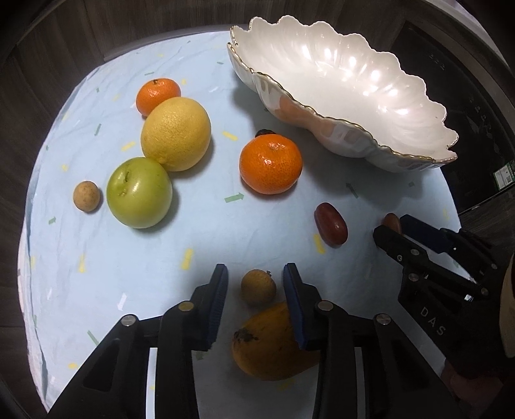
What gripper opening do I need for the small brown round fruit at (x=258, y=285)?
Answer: around 2.3 centimetres
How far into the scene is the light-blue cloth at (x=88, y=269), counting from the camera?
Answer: around 11.5 centimetres
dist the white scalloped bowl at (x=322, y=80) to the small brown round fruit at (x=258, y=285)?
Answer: around 26.0 centimetres
